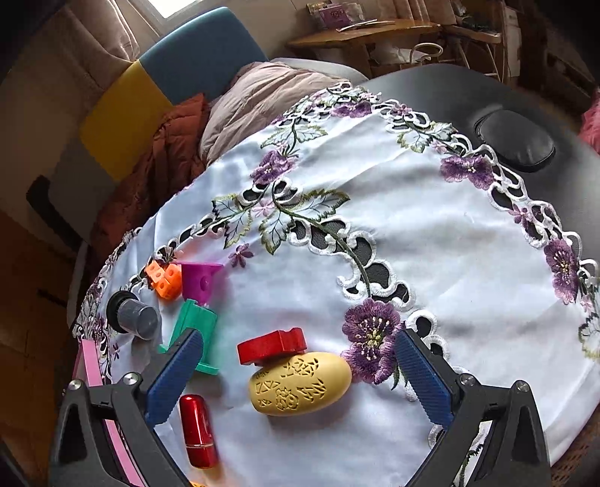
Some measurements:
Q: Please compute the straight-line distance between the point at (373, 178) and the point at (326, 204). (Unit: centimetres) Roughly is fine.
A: It's about 5 centimetres.
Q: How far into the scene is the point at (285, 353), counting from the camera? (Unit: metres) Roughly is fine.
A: It's roughly 0.15 metres from the lens.
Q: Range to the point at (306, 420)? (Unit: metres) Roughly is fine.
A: The camera is 0.14 metres from the point at (306, 420).
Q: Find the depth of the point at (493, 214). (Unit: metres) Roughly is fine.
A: 0.14 metres, roughly.
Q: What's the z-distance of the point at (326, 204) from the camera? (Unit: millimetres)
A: Its depth is about 214 millimetres.
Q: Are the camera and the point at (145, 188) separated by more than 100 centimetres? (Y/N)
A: N
